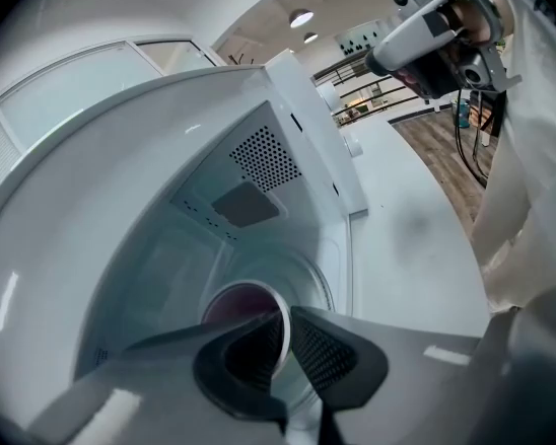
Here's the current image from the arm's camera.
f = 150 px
Which is at less depth: the spot at pixel 282,249 or the spot at pixel 178,241?
Answer: spot at pixel 282,249
Which is at less depth: the spot at pixel 272,164 or the spot at pixel 286,193?
Answer: spot at pixel 272,164
Which is at less depth: the spot at pixel 409,309 or the spot at pixel 374,227?
Answer: spot at pixel 409,309
The spot at pixel 317,106 — depth? Use centimetres. A rough figure will do. Leave out the unit.
Answer: 14
How far apart, point to point, are the spot at pixel 317,106 and the spot at pixel 374,227? Use centimetres. A rough figure will do. Leave out the unit.
Answer: 19
